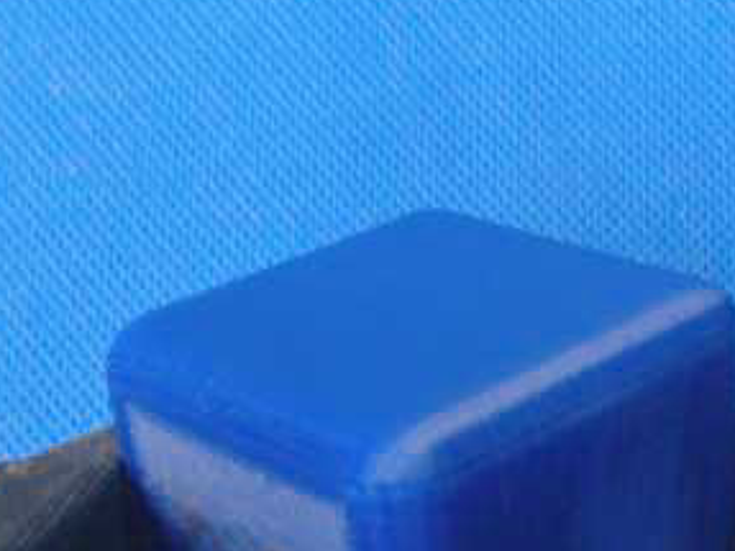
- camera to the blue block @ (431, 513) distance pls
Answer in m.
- 0.110 m
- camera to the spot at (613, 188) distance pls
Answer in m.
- 0.200 m
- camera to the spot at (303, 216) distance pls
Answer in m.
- 0.200 m
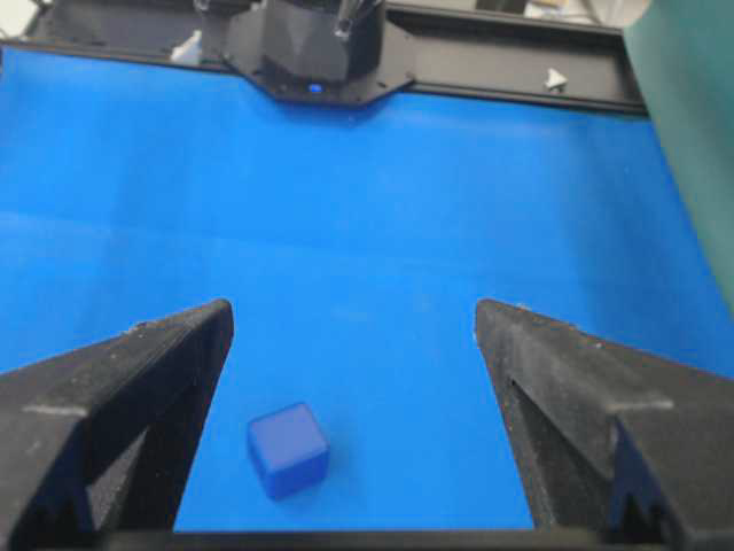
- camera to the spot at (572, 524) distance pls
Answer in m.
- 0.115 m
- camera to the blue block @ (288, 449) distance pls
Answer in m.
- 0.446 m
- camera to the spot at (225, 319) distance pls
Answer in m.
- 0.150 m
